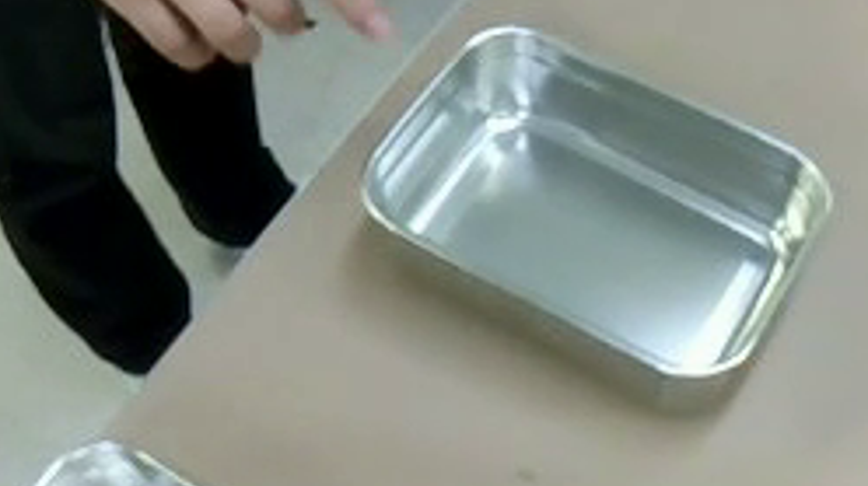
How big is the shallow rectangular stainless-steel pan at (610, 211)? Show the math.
True size: about 18.6 cm
Edges: (409, 108), (777, 303)
Size in pixels = sqrt((777 - 409)^2 + (303 - 108)^2) = 416 px
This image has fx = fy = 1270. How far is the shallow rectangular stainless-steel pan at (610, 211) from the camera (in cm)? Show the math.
Distance = focal length * true size / size in pixels = 1270 * 18.6 / 416 = 56.8 cm
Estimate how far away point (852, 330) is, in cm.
56.1
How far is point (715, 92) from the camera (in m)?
0.631
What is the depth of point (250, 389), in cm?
55.9
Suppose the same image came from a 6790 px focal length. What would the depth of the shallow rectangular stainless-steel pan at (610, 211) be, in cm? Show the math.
Distance = focal length * true size / size in pixels = 6790 * 18.6 / 416 = 303.6 cm
